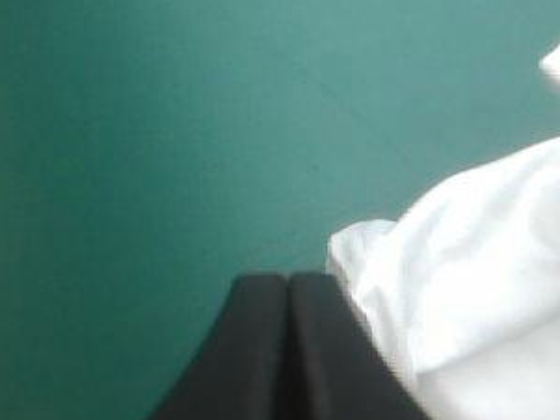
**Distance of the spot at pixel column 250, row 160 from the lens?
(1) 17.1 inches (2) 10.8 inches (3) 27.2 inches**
(1) 17.1 inches

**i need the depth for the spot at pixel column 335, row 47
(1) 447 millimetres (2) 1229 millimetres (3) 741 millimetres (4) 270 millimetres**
(1) 447 millimetres

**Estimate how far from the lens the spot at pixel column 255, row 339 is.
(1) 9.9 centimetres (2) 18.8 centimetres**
(1) 9.9 centimetres

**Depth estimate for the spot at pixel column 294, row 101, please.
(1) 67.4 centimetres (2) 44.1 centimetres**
(2) 44.1 centimetres

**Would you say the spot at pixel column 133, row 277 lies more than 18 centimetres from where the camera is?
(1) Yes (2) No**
(1) Yes

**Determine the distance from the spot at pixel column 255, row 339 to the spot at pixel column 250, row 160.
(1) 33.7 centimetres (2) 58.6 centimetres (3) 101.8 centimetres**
(1) 33.7 centimetres

